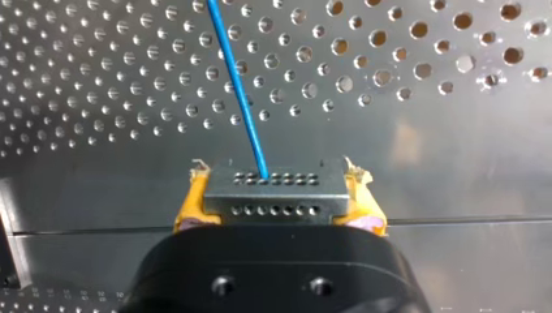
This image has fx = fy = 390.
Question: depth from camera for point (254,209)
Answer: Around 4.4 in

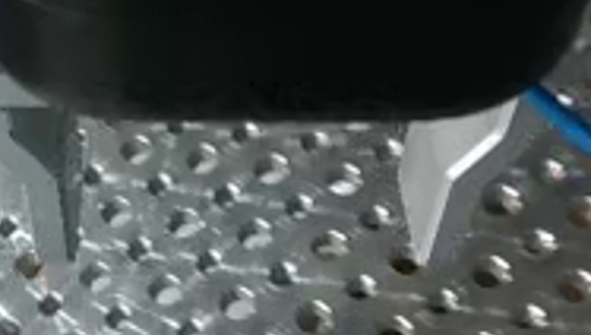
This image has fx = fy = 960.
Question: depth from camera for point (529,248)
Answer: Around 9.9 in

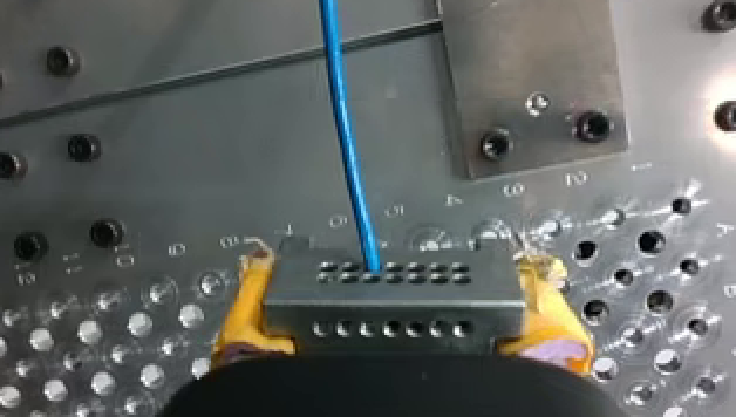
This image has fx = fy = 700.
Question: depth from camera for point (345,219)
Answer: Around 9.6 in

